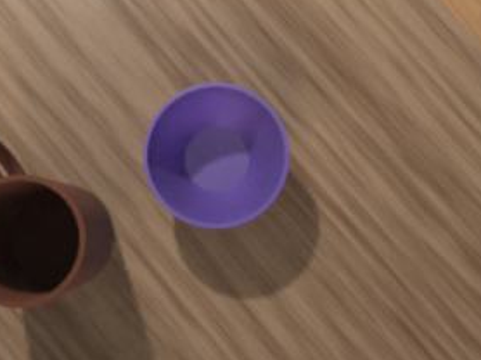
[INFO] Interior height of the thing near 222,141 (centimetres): 3.8 cm
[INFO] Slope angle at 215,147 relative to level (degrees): 0°
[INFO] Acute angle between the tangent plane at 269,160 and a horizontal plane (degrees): 60°
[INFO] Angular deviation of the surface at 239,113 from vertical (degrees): 31°
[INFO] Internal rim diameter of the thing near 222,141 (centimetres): 8.6 cm
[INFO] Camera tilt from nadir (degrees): 3°
